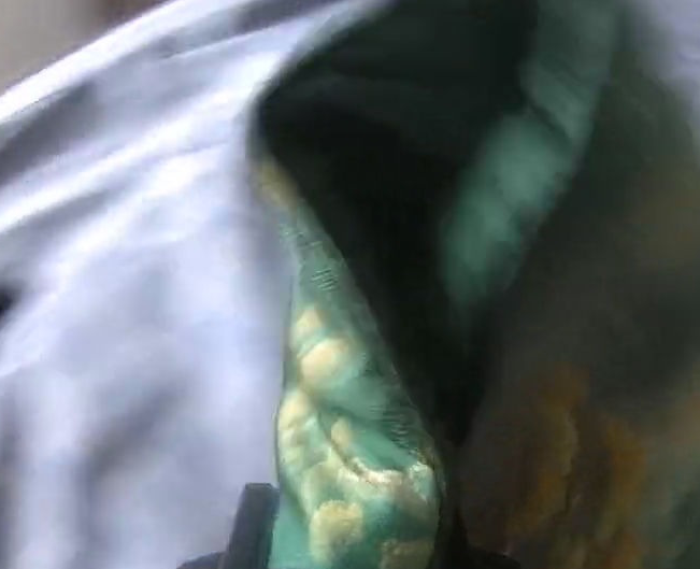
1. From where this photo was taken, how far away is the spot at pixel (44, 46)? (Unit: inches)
~61.8 inches
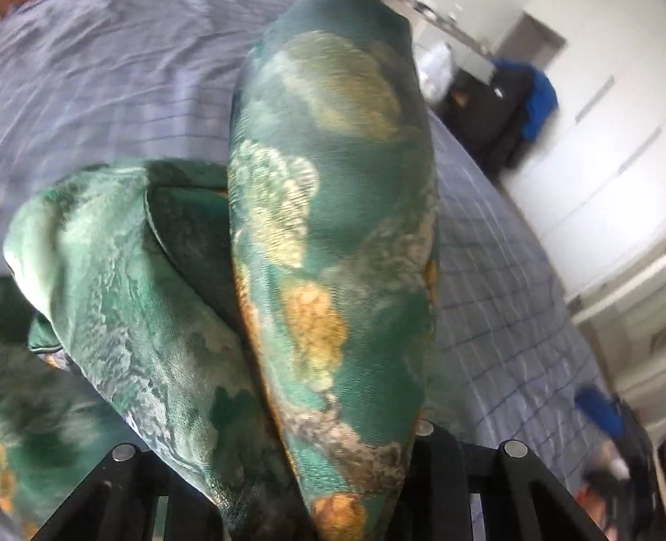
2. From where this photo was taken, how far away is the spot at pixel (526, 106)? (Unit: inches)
~53.2 inches
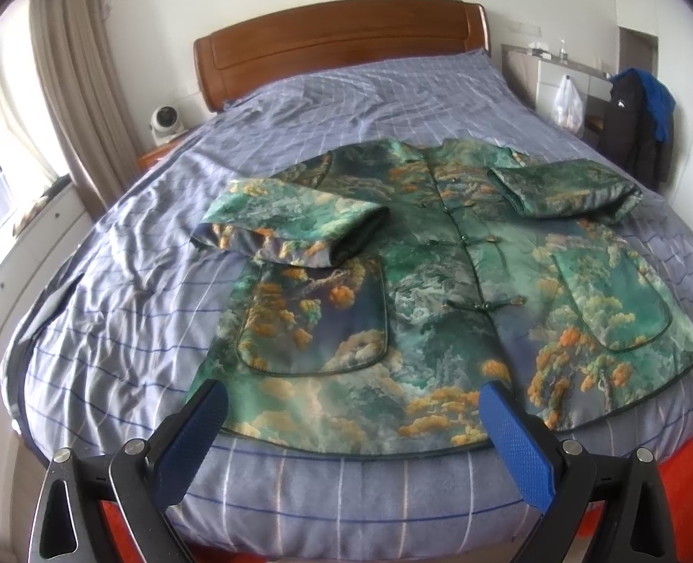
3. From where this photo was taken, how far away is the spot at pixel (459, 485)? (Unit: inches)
~6.8 inches
